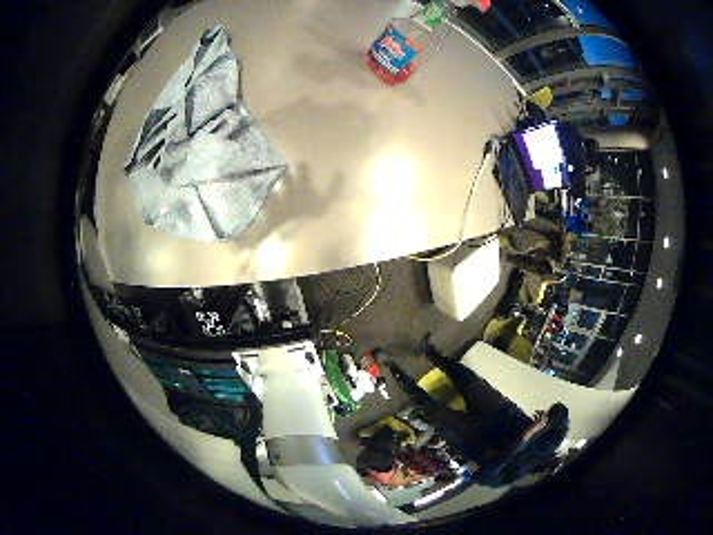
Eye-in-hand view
Give a pixel on a pale table, and its distance along the optical axis in centimeters.

(368, 188), 29.4 cm

